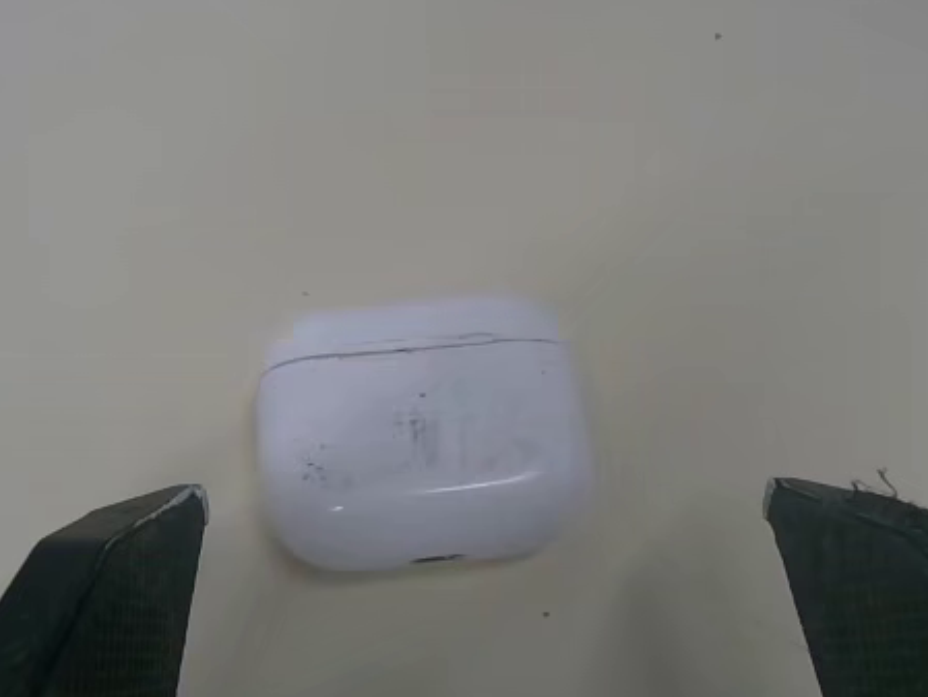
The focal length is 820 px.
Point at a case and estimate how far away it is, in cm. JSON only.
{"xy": [416, 441], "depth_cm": 10.6}
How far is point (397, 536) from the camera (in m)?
0.10
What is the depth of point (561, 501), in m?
0.11
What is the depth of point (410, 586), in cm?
11.8
